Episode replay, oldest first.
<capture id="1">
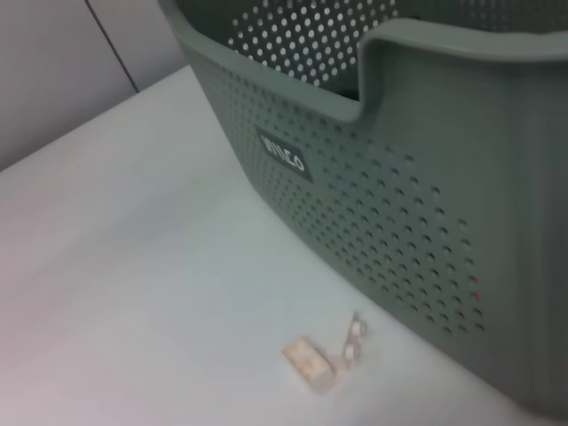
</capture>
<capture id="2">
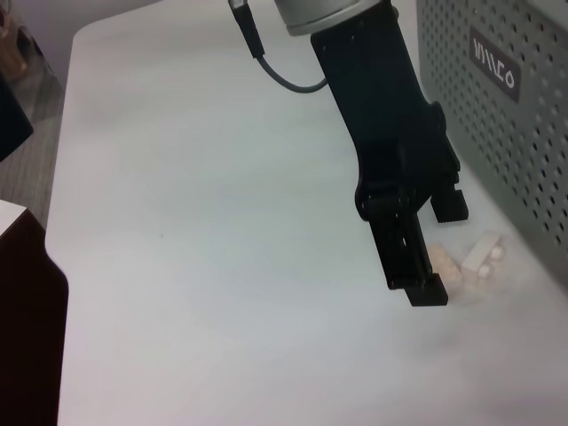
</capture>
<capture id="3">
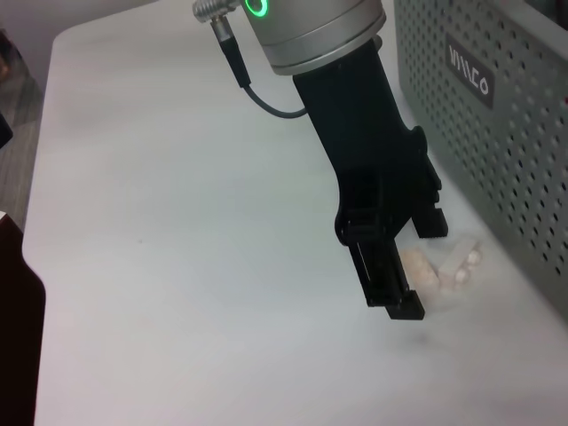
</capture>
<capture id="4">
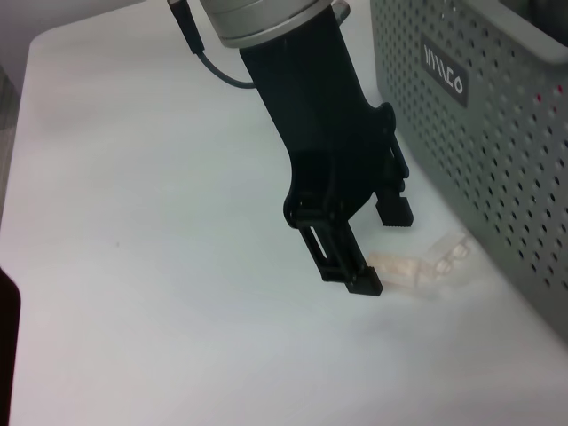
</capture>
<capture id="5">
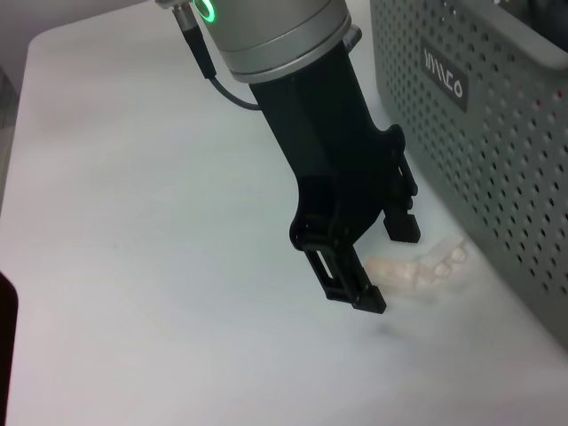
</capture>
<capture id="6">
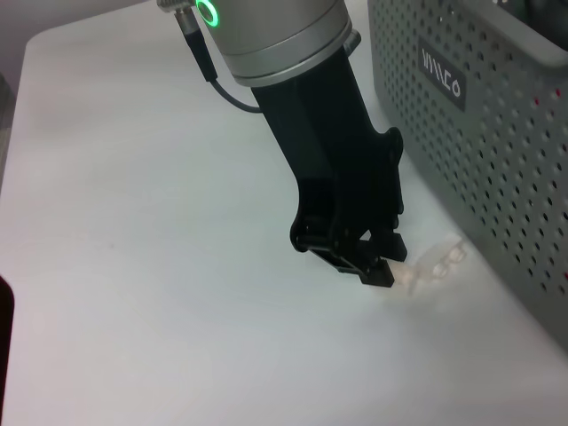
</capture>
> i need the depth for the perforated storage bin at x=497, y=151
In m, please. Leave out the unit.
0.259
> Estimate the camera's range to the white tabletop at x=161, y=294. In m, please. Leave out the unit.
0.358
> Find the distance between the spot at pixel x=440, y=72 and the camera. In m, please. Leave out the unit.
0.290
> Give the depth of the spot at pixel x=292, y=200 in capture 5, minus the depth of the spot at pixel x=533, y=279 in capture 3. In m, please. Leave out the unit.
0.095
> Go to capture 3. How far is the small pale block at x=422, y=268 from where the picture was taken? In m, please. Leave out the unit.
0.328
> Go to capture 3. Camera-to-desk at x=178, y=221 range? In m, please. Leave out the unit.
0.410
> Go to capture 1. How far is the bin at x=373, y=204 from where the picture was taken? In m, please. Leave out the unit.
0.228
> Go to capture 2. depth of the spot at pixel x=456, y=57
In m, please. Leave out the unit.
0.334
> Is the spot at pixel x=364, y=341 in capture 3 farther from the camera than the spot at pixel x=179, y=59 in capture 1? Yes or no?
No.
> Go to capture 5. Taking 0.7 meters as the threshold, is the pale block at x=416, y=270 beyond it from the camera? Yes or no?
No.
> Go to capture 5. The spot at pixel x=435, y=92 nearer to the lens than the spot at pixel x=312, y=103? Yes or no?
No.
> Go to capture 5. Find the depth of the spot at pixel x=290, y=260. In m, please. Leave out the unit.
0.358
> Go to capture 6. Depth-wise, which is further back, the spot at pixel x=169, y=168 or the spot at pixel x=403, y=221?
spot at pixel x=169, y=168
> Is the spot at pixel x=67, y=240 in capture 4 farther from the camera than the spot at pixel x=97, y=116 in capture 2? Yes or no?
No.
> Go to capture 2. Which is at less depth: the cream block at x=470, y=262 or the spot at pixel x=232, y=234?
cream block at x=470, y=262
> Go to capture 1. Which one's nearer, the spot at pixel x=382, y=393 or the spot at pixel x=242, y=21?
spot at pixel x=382, y=393
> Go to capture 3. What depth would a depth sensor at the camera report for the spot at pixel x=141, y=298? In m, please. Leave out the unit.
0.367
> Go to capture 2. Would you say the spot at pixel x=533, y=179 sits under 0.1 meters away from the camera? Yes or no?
No.
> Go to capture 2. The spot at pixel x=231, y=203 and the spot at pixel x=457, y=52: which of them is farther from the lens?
spot at pixel x=231, y=203
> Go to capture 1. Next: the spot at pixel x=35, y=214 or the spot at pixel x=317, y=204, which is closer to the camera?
spot at pixel x=317, y=204
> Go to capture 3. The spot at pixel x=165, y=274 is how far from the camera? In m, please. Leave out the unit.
0.377
